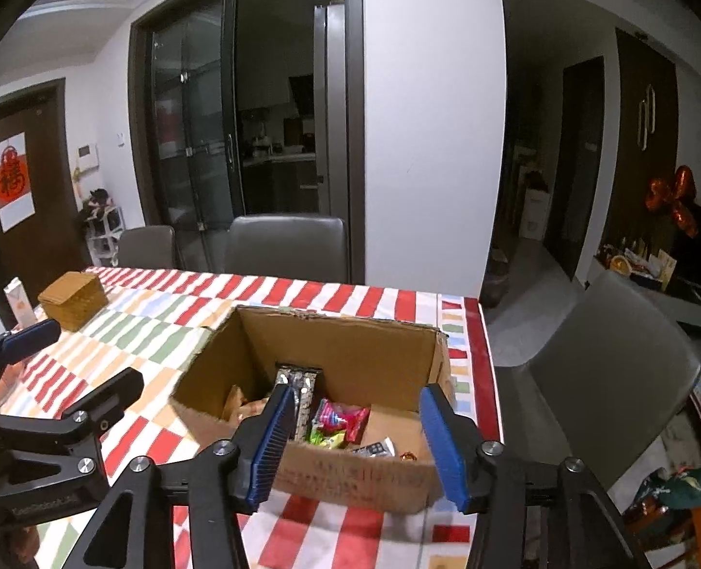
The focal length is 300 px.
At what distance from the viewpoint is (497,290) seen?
1.774 meters

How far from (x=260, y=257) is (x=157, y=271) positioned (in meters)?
0.347

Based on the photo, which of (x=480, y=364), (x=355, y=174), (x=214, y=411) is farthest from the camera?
(x=355, y=174)

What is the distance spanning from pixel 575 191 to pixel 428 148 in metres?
2.148

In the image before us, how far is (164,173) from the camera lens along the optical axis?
64.78 inches

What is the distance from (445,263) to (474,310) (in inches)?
33.56

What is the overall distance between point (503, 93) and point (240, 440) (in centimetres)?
136.9

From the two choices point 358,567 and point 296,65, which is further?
point 296,65

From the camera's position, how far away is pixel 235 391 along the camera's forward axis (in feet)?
0.999

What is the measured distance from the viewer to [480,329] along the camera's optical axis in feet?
1.692

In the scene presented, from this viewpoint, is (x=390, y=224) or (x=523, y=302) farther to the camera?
(x=523, y=302)

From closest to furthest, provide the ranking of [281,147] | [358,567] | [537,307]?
[358,567] < [537,307] < [281,147]

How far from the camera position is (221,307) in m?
0.606

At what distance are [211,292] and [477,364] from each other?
1.953 feet

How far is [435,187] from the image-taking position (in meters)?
1.222

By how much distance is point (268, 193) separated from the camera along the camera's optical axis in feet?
11.557

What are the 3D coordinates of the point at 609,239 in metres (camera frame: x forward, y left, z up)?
(1.642, -1.980, 0.404)

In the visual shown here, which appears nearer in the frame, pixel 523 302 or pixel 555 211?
pixel 523 302

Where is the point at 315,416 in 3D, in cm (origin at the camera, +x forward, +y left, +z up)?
(32.7, 4.2, -15.5)

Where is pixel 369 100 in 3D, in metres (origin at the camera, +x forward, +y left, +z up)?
(1.099, -0.075, 0.787)

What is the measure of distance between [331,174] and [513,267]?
1825 mm

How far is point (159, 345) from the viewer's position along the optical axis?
49.5cm

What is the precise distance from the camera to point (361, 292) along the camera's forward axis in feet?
2.103
